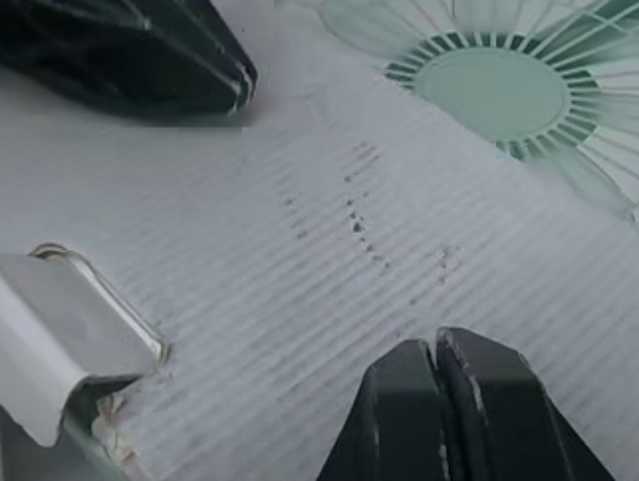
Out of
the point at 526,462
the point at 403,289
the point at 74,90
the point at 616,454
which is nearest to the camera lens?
the point at 526,462

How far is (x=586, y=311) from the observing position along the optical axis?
113 mm

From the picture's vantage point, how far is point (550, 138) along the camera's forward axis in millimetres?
140

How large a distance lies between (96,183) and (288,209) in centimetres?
3.1

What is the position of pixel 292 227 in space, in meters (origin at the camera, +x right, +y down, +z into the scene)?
(-0.004, -0.002, 0.125)

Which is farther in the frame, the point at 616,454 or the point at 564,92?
the point at 564,92

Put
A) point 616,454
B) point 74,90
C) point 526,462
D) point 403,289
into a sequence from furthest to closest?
point 74,90 → point 403,289 → point 616,454 → point 526,462

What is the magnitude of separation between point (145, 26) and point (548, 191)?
2.79 inches

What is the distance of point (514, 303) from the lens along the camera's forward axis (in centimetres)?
11.5

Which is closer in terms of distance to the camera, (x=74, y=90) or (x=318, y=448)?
(x=318, y=448)

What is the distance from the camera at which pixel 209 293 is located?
11.5cm

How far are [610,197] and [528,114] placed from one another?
0.082ft

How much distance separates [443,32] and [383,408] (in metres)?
0.10

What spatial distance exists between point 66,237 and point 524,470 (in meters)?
0.08

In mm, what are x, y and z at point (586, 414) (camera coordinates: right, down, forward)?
(35, 23, 100)

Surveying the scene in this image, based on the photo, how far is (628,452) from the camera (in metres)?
0.10

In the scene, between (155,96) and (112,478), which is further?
(155,96)

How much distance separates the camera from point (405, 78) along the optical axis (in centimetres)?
15.3

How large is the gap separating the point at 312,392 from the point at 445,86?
2.88 inches

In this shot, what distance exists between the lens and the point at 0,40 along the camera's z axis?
0.14 metres

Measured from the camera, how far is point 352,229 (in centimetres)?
12.6

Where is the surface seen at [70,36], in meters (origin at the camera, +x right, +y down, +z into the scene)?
(-0.040, -0.032, 0.130)

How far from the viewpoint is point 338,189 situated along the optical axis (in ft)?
0.43
